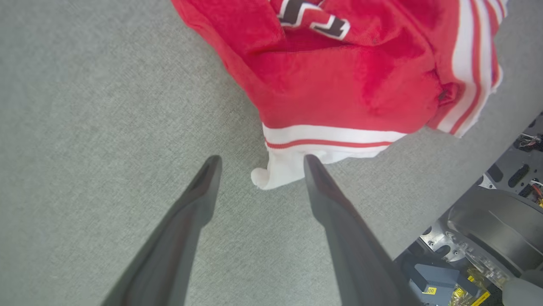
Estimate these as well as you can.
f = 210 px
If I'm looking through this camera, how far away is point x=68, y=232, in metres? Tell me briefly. It's about 0.167m away.
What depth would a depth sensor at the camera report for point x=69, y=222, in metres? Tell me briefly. That's 0.165m.
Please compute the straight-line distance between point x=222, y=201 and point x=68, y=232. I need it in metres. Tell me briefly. It comes to 0.138m.
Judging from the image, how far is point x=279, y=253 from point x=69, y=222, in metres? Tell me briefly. Around 0.180m, point to point.
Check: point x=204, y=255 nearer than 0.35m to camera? yep
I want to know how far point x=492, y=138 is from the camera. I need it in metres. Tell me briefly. Around 0.175m.
